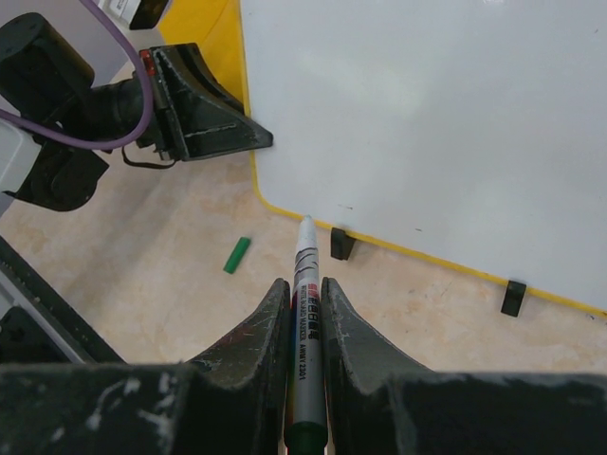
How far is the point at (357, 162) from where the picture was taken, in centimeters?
34.3 cm.
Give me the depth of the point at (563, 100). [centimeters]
23.4 cm.
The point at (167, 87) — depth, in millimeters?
362 mm.
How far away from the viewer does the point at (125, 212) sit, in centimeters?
53.8 cm.
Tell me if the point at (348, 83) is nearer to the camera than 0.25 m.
No.
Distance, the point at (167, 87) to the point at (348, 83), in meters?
0.162 m.
